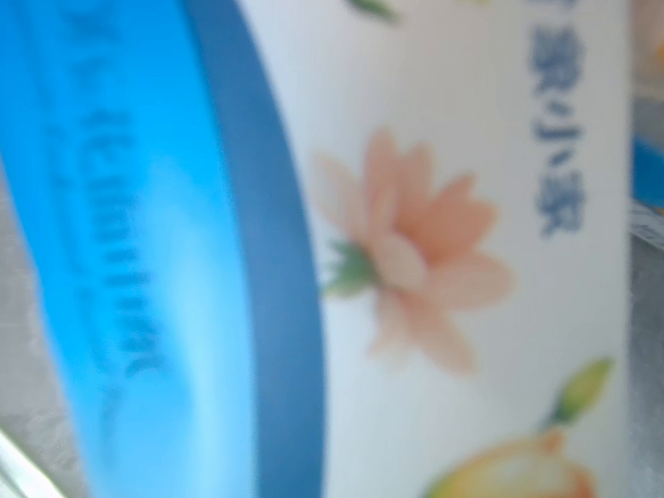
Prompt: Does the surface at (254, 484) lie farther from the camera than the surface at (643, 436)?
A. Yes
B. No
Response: B

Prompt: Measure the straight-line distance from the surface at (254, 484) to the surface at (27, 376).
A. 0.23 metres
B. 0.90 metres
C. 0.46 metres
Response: A

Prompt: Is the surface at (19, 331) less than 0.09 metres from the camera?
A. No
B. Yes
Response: A

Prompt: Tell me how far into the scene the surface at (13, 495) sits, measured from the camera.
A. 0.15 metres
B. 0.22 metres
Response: B

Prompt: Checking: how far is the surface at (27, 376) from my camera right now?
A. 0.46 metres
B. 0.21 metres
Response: B

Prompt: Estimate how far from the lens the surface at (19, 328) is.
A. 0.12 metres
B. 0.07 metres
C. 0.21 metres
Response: C

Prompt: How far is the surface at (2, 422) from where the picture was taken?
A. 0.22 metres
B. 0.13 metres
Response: A

